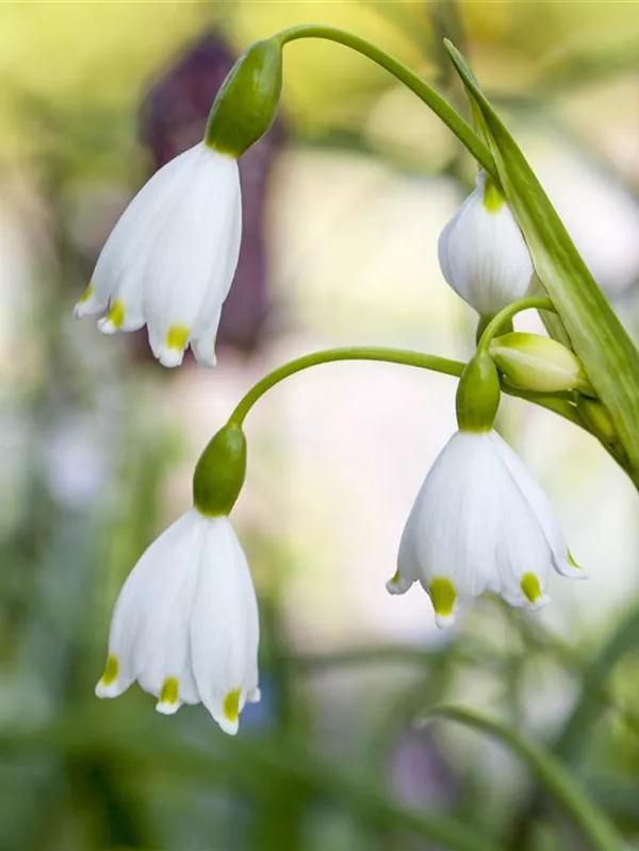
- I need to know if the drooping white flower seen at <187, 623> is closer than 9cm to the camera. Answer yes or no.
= no
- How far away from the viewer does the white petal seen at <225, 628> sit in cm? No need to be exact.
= 18
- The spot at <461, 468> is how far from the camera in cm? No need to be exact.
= 17
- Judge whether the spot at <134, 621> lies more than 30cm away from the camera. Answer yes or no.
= no
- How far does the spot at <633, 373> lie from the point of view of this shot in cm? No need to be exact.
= 18
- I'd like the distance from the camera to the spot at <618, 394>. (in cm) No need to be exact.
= 18
